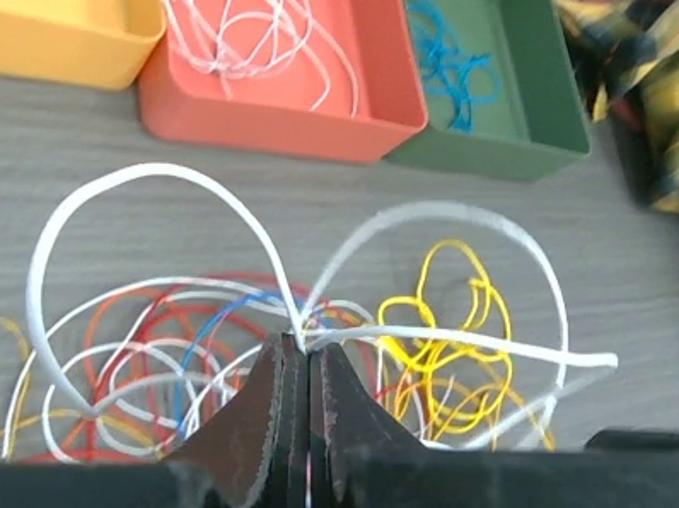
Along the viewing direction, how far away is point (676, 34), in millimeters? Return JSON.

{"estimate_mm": 571}

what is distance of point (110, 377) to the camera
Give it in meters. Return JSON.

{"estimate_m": 0.35}

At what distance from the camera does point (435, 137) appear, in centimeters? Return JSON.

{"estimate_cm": 48}

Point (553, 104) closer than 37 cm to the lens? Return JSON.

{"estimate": false}

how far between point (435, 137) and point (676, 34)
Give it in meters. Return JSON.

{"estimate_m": 0.26}

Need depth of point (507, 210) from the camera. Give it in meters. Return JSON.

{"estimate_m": 0.57}

